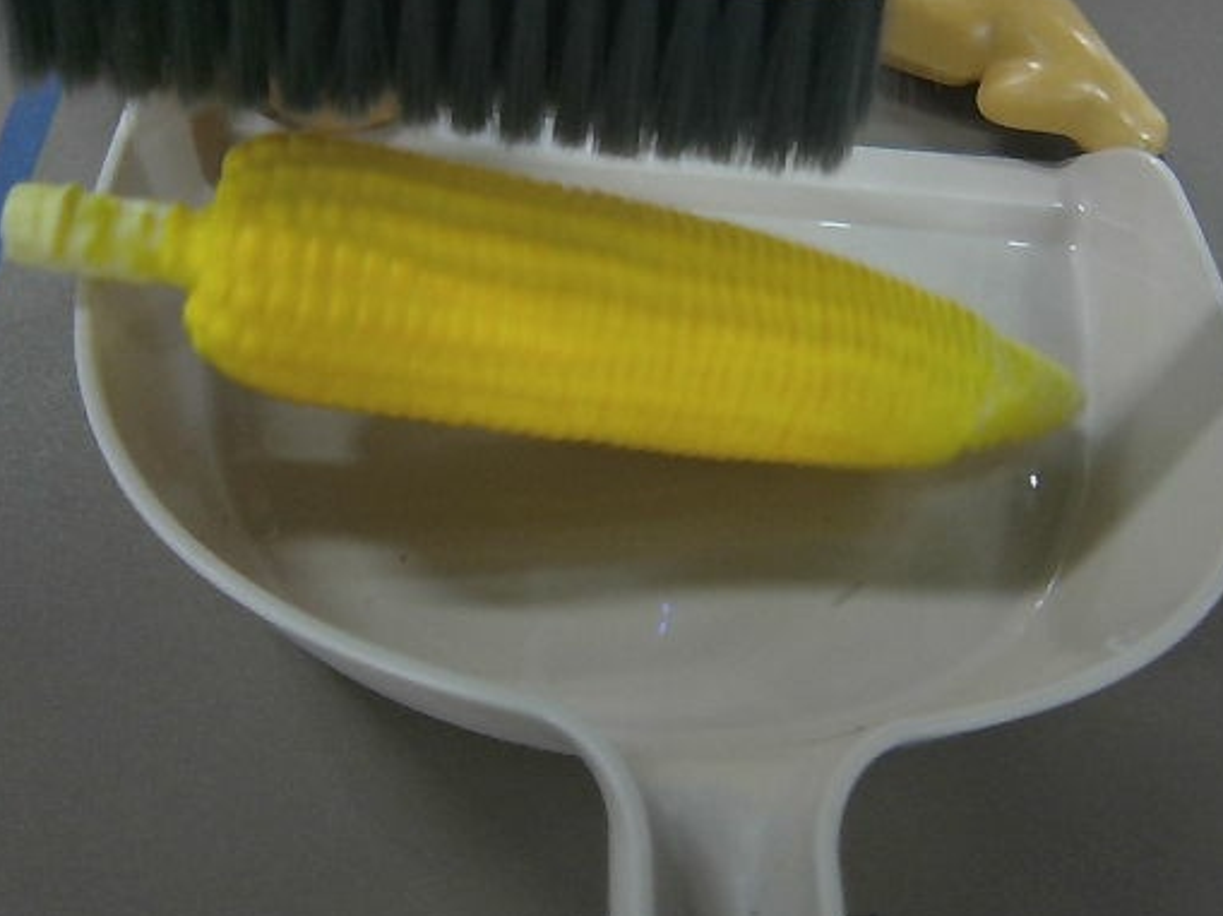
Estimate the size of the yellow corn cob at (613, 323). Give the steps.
Actual span ≈ 21.0 cm
Endpoints: (6, 213), (1075, 407)
Span in the image = √((1075 − 6)² + (407 − 213)²) = 1086 px
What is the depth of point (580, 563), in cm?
23.0
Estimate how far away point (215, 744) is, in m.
0.21
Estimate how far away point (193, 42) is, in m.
0.17
